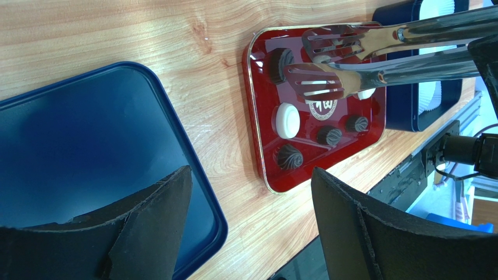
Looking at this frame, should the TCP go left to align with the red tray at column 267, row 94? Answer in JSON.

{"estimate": false}

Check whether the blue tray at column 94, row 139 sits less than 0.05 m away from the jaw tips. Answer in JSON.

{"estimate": false}

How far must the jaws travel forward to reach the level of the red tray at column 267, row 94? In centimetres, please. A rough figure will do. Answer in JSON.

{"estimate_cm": 12}

